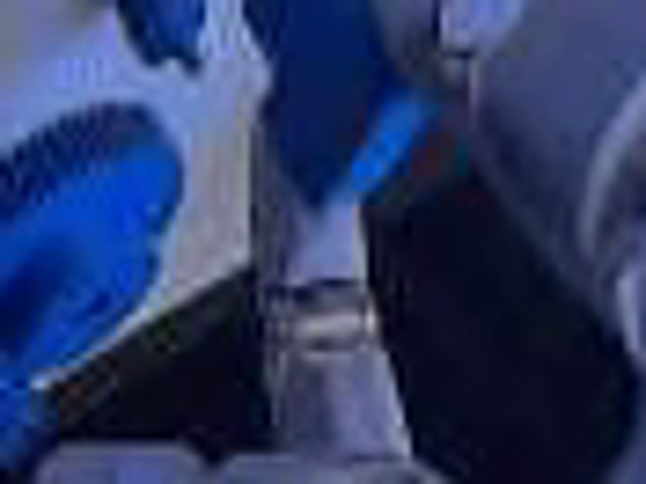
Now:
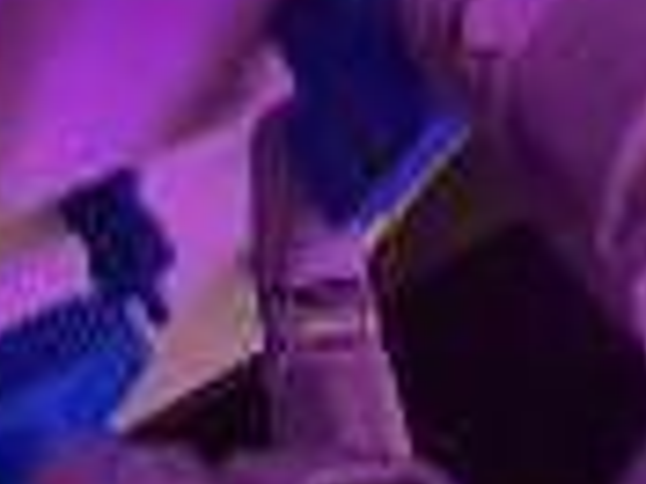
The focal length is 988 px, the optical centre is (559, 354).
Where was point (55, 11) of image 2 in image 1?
out of view
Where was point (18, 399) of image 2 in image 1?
[58, 198]
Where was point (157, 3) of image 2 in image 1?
out of view
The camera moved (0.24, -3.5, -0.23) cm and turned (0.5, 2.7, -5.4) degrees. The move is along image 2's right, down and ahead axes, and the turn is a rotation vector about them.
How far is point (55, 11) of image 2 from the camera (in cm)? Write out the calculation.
In image 1: out of view, so can't triangulate
Depth by eye ≈ 9.3 cm
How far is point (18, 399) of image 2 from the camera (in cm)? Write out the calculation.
In image 1: (58, 198)
Lens distortion: too large to triangulate
Depth by eye ≈ 16.2 cm
